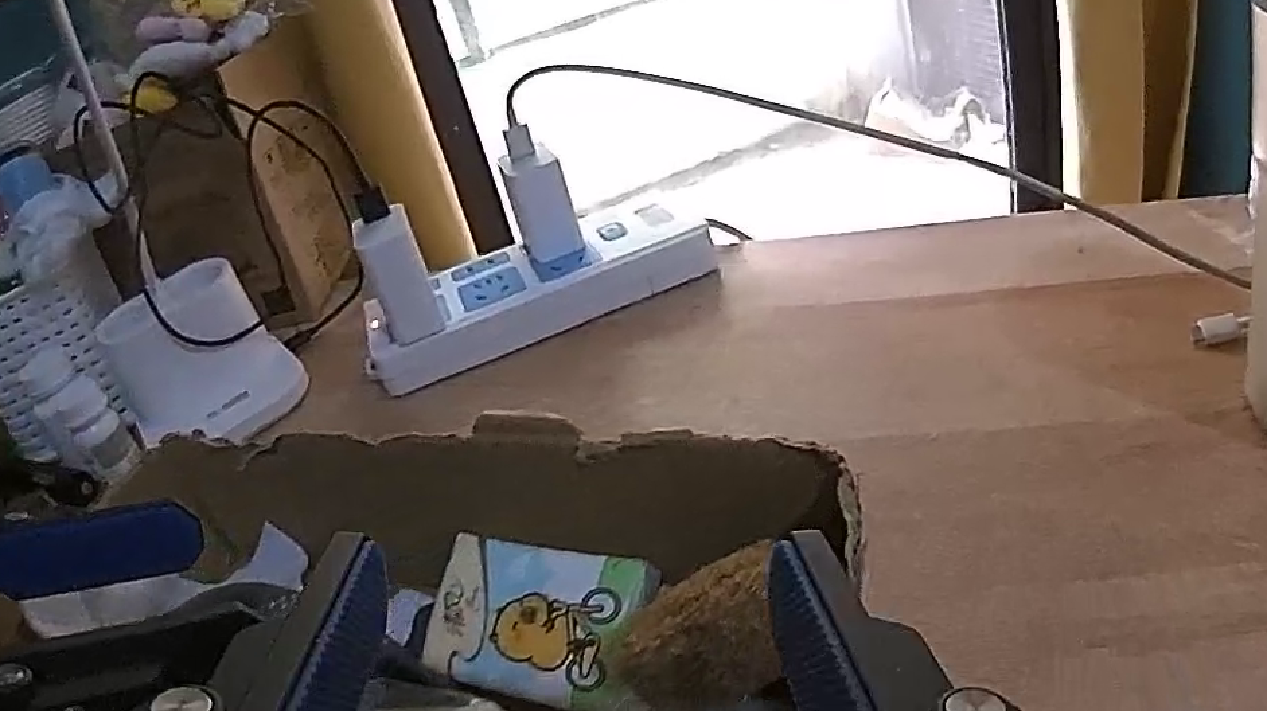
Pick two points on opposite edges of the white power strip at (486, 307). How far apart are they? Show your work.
Actual size ~ 18.5 cm
Edges: (367, 354), (701, 224)
Size in pixels = sqrt((701 - 367)**2 + (354 - 224)**2) = 358 px
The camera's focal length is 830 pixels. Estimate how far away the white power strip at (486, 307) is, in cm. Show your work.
Depth = focal length * actual size / size in pixels = 830 * 18.5 / 358 = 42.9 cm
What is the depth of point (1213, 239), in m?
0.321
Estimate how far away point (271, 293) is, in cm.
50.7
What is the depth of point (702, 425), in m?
0.336
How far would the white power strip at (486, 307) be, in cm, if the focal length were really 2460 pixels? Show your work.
Depth = focal length * actual size / size in pixels = 2460 * 18.5 / 358 = 127.1 cm
